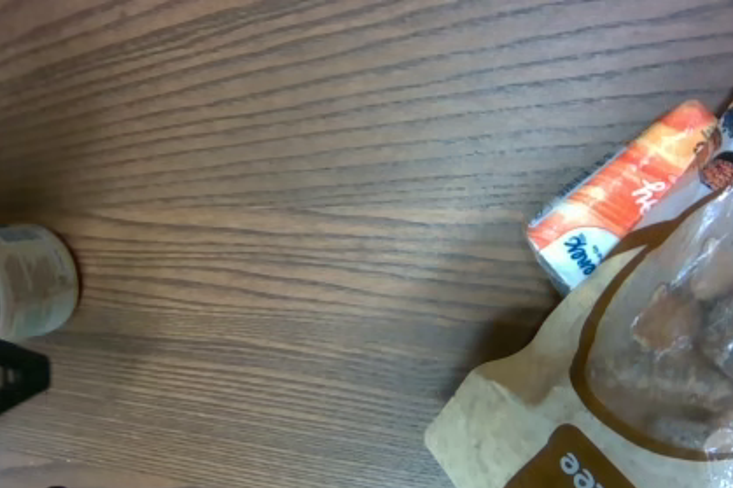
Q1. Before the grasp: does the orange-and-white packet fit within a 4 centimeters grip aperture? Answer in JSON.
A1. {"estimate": true}

